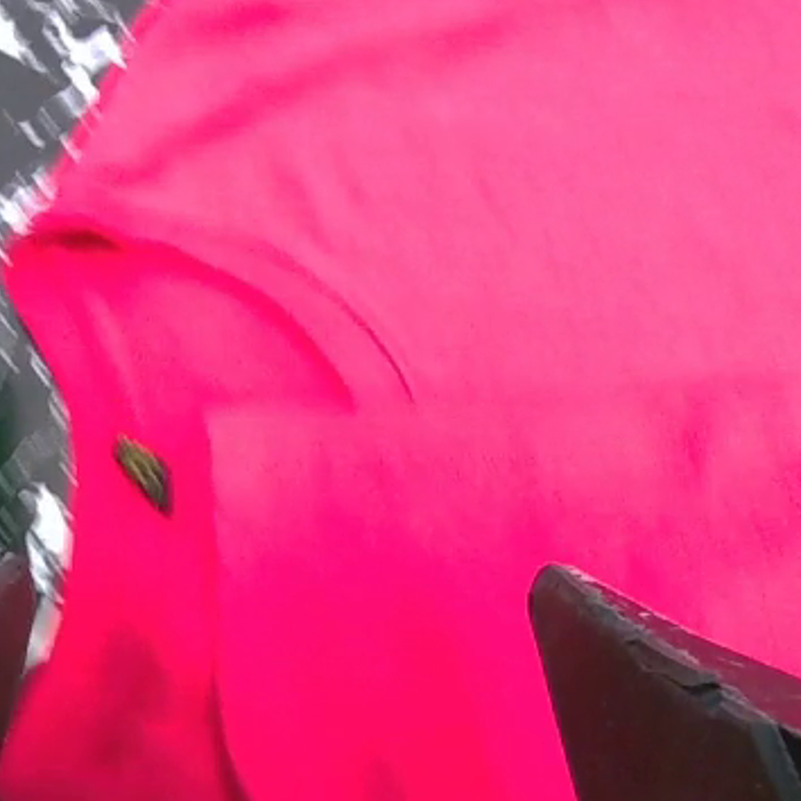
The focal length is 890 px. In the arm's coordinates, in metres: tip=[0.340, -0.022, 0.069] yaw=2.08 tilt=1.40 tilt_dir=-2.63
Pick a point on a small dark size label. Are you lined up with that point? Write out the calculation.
Small dark size label: pixel (141, 464)
Going straight down, the gripper lands at: (286, 691)
Gap right in the image ≈ -0.037 m
Gap up in the image ≈ 0.059 m
Image right, in the arm's axes = (cos(yaw), sin(yaw)) = (cos(2.08), sin(2.08)) = (-0.487, 0.873)
Image up, in the arm's axes = (-sin(yaw), cos(yaw)) = (-0.873, -0.487)
Move = gap right × image right + gap up × image up = -0.037 × (-0.487, 0.873) + 0.059 × (-0.873, -0.487) = (-0.033, -0.061) m
Goal = tip + move = (0.340, -0.022) + (-0.033, -0.061) = (0.307, -0.083) m
Length of the move = √((-0.033)² + (-0.061)²) = 0.069 m
Lined up (within 0.02 m)? 0.069 ≥ 0.02, so no
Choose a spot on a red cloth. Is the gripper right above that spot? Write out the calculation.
Red cloth: pixel (483, 259)
Going straight down, the gripper lands at: (286, 691)
Gap right in the image ≈ 0.058 m
Gap up in the image ≈ 0.134 m
Image right, in the arm's axes = (cos(yaw), sin(yaw)) = (cos(2.08), sin(2.08)) = (-0.487, 0.873)
Image up, in the arm's axes = (-sin(yaw), cos(yaw)) = (-0.873, -0.487)
Move = gap right × image right + gap up × image up = 0.058 × (-0.487, 0.873) + 0.134 × (-0.873, -0.487) = (-0.145, -0.015) m
Goal = tip + move = (0.340, -0.022) + (-0.145, -0.015) = (0.195, -0.037) m
Length of the move = √((-0.145)² + (-0.015)²) = 0.146 m
Lined up (within 0.02 m)? 0.146 ≥ 0.02, so no
